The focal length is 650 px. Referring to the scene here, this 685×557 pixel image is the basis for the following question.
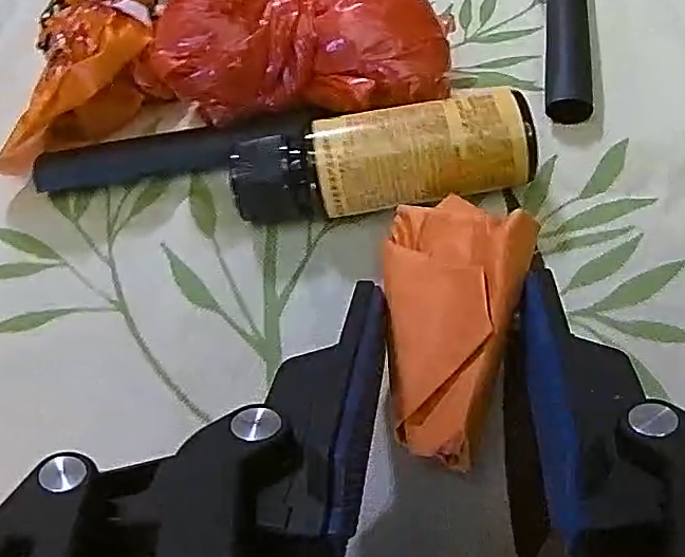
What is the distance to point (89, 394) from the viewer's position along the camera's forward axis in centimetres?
14.2

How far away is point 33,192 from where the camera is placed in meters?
0.18

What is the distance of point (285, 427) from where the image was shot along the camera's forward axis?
0.08 metres

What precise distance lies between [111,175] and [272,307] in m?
0.06

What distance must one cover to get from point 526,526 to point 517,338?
38 mm

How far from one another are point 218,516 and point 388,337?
2.19 inches

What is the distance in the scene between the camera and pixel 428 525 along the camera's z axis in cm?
12.0

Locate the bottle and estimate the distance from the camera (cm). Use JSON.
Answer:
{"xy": [400, 158], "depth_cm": 14.3}

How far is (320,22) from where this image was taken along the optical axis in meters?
0.16

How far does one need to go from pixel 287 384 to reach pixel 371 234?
2.56 inches

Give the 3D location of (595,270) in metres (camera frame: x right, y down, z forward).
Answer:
(0.058, -0.001, 0.142)

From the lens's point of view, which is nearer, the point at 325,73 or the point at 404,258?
the point at 404,258

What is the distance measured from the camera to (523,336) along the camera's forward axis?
10.9 centimetres

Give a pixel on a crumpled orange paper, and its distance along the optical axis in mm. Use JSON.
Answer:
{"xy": [448, 329], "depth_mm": 114}

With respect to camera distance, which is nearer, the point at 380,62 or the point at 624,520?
the point at 624,520

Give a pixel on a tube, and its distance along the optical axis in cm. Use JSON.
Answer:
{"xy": [569, 25], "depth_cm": 17.6}

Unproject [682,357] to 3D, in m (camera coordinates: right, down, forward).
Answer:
(0.073, 0.020, 0.128)

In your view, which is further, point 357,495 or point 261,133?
point 261,133

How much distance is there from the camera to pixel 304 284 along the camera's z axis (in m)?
0.15

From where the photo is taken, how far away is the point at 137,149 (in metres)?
0.17
